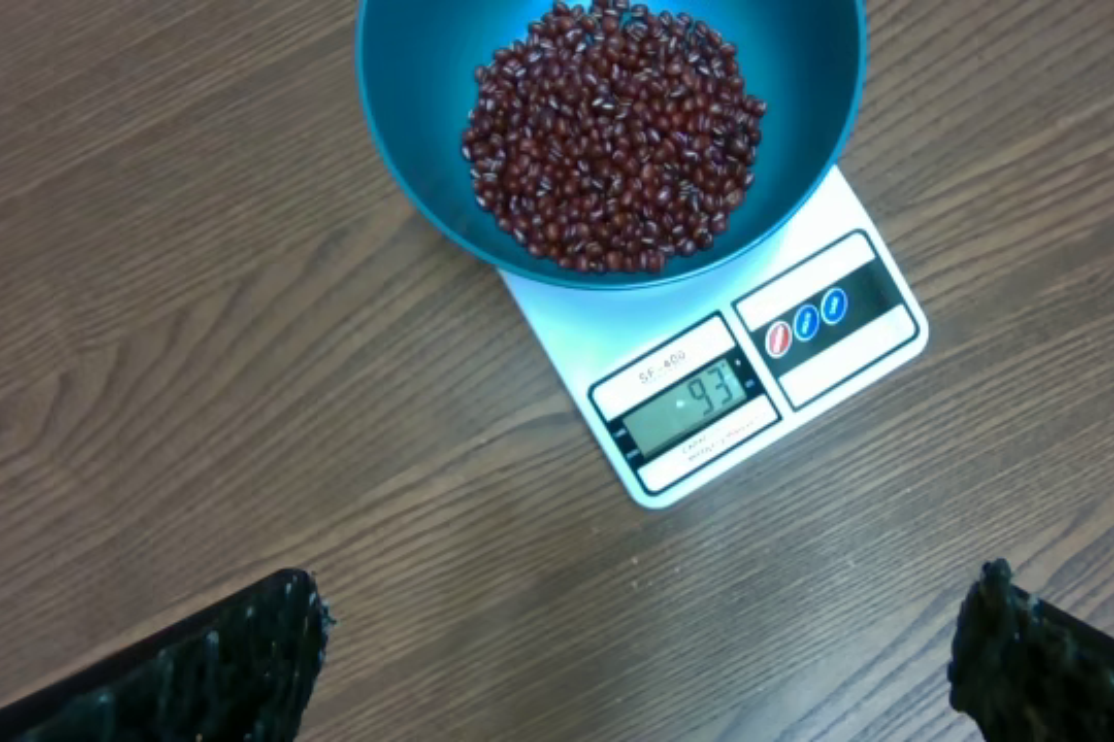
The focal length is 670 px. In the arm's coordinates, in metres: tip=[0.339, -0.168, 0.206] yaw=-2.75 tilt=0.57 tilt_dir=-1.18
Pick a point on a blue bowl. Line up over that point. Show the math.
Blue bowl: pixel (430, 40)
Going straight down, the gripper lands at: (648, 503)
Gap right in the image ≈ -0.083 m
Gap up in the image ≈ 0.175 m
Image right, in the arm's axes = (cos(yaw), sin(yaw)) = (cos(-2.75), sin(-2.75)) = (-0.924, -0.382)
Image up, in the arm's axes = (-sin(yaw), cos(yaw)) = (0.382, -0.924)
Move = gap right × image right + gap up × image up = -0.083 × (-0.924, -0.382) + 0.175 × (0.382, -0.924) = (0.144, -0.130) m
Goal = tip + move = (0.339, -0.168) + (0.144, -0.130) = (0.483, -0.298) m
Length of the move = √(0.144² + (-0.130)²) = 0.194 m
Lined up before the move (within 0.02 m)? 0.194 ≥ 0.02, so no
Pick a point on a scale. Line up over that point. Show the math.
Scale: pixel (710, 359)
Going straight down, the gripper lands at: (648, 503)
Gap right in the image ≈ 0.027 m
Gap up in the image ≈ 0.062 m
Image right, in the arm's axes = (cos(yaw), sin(yaw)) = (cos(-2.75), sin(-2.75)) = (-0.924, -0.382)
Image up, in the arm's axes = (-sin(yaw), cos(yaw)) = (0.382, -0.924)
Move = gap right × image right + gap up × image up = 0.027 × (-0.924, -0.382) + 0.062 × (0.382, -0.924) = (-0.001, -0.068) m
Goal = tip + move = (0.339, -0.168) + (-0.001, -0.068) = (0.338, -0.236) m
Length of the move = √((-0.001)² + (-0.068)²) = 0.068 m
Lined up before the move (within 0.02 m)? 0.068 ≥ 0.02, so no
